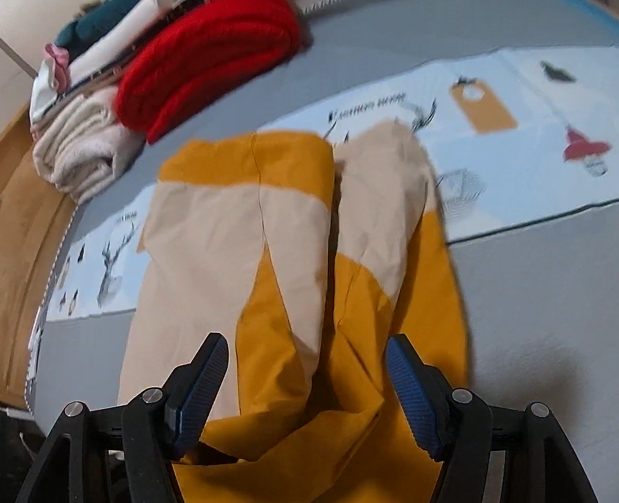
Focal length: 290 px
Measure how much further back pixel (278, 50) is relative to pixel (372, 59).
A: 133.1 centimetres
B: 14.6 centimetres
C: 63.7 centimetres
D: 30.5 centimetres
B: 14.6 centimetres
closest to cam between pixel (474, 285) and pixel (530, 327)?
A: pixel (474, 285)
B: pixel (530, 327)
B: pixel (530, 327)
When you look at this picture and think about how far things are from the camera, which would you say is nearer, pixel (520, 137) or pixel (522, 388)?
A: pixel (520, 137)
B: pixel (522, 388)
B: pixel (522, 388)
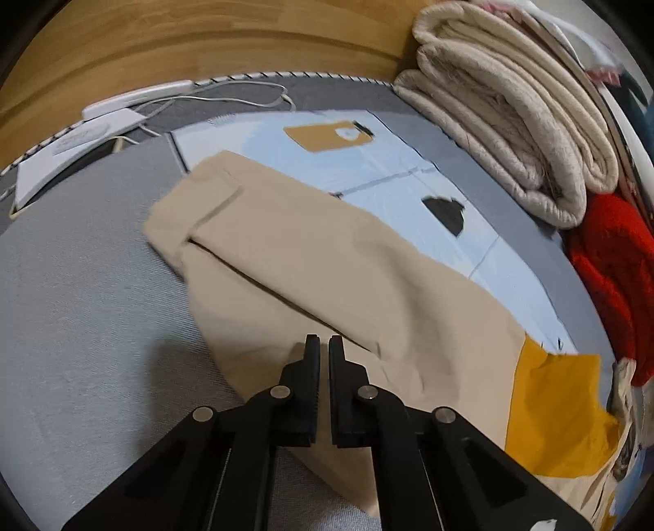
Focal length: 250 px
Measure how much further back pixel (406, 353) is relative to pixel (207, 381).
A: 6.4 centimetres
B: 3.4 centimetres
B: 3.4 centimetres
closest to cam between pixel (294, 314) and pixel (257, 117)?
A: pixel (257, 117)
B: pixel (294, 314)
B: pixel (294, 314)
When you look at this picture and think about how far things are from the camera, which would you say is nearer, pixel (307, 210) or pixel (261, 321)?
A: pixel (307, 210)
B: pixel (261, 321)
B: pixel (261, 321)
